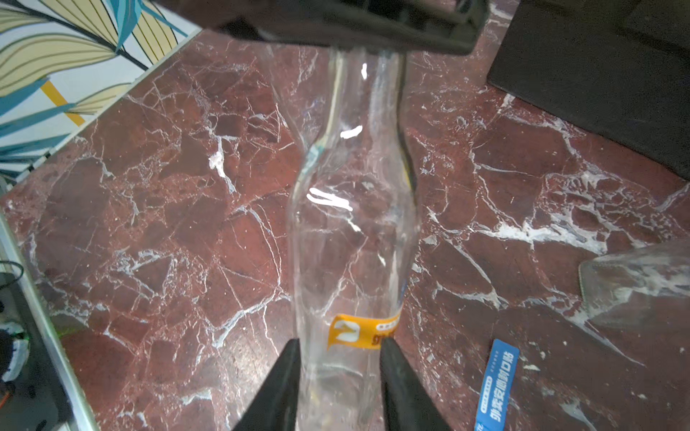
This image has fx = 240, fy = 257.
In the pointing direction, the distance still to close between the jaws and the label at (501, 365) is 7.0 centimeters.
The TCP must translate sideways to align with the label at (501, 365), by 13.9 centimeters to the right.
